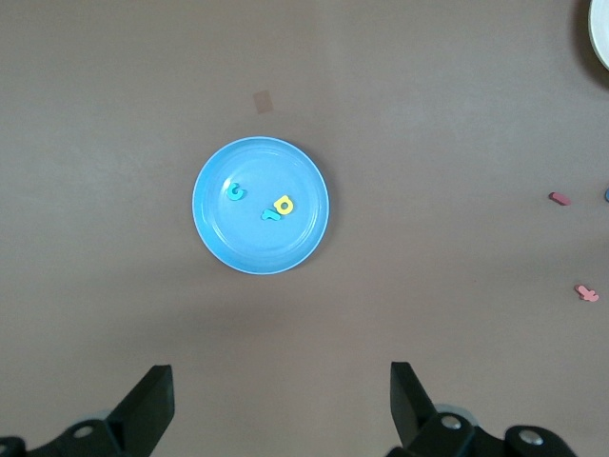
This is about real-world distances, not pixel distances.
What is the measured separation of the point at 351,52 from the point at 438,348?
0.458 meters

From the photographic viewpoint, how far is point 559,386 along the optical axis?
1.868 feet

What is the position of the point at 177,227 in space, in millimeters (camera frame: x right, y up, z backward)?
(-199, 8, -563)

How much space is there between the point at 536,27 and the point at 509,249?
0.307m

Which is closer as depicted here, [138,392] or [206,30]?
[138,392]

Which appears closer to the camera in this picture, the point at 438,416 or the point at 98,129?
the point at 438,416

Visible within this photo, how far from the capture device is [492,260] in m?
0.545

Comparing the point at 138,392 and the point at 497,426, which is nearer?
the point at 138,392

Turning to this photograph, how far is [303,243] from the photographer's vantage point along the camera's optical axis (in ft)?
1.784

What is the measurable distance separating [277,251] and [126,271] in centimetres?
24.5

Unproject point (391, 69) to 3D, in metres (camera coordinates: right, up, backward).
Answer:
(0.117, 0.228, -0.512)

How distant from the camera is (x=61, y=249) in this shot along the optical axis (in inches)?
22.77

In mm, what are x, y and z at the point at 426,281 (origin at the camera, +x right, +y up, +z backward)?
(180, -73, -555)

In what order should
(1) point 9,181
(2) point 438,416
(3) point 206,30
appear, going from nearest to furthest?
(2) point 438,416 → (3) point 206,30 → (1) point 9,181

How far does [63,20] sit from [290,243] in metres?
0.457

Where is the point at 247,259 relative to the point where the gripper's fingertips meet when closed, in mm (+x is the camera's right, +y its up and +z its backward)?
(-79, 22, -388)

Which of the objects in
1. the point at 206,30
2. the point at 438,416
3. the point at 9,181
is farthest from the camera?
the point at 9,181

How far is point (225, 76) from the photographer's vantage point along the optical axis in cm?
52.5

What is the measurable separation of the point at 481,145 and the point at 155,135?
0.474m

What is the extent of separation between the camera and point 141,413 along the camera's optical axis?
0.120 m

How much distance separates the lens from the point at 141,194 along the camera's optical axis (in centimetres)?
55.8

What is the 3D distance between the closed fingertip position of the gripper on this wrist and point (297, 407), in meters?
0.489

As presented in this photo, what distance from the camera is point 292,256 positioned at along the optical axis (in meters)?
0.544

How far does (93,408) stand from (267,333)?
33.3 cm

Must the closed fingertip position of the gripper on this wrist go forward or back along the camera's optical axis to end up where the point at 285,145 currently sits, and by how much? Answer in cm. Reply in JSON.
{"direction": "forward", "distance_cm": 35.3}

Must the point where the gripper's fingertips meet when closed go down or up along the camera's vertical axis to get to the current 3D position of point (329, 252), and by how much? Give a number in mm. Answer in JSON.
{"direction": "up", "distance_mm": 32}

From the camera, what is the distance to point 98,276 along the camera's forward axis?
0.582 m
